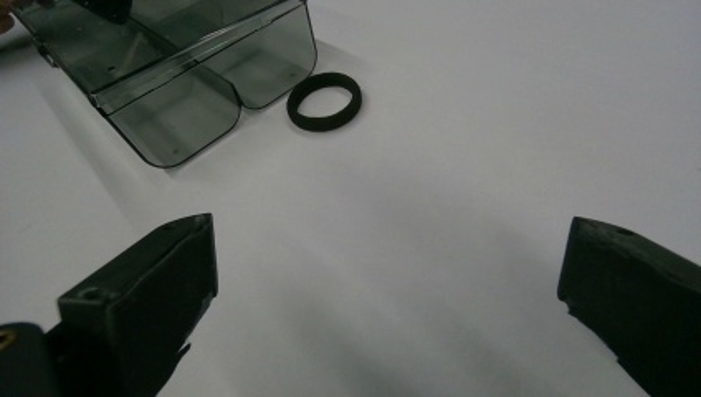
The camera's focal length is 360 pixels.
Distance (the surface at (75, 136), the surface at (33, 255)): 9.5 cm
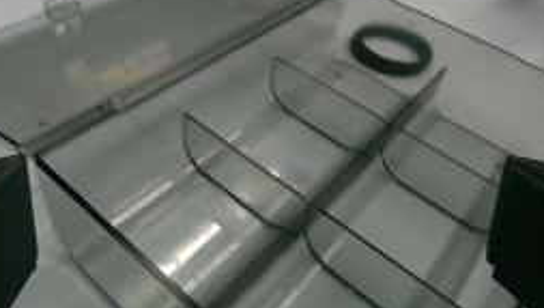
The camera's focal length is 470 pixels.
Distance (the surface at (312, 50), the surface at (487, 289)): 13.6 cm
